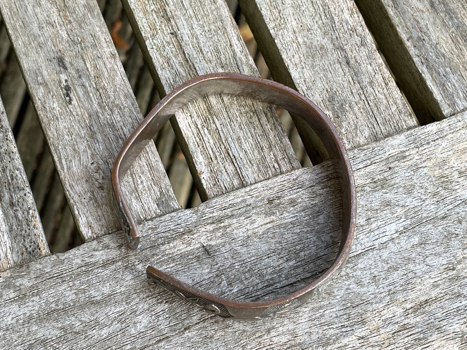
gripper aperture needed for the copper cuff bracelet?
2.5 inches
